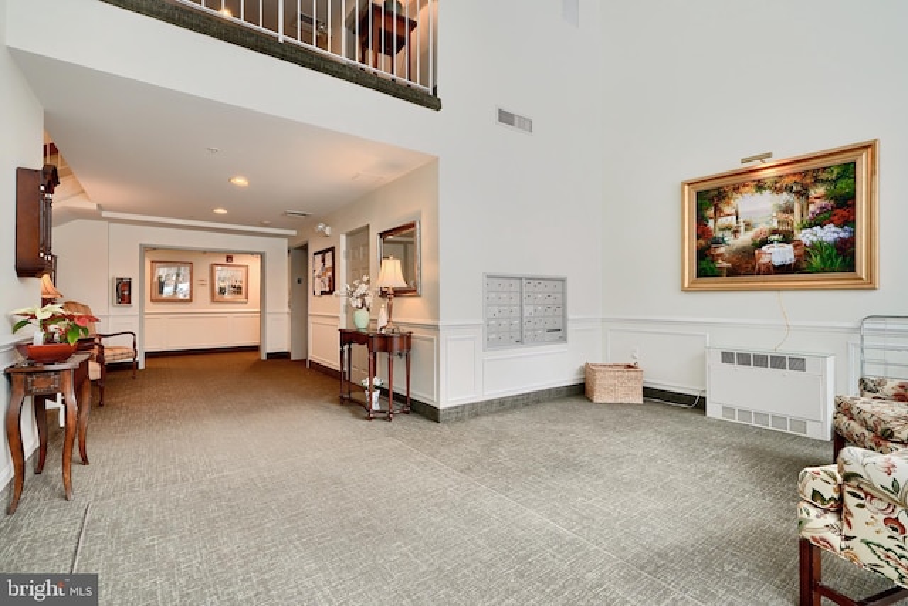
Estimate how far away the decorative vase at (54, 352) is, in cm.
243.4
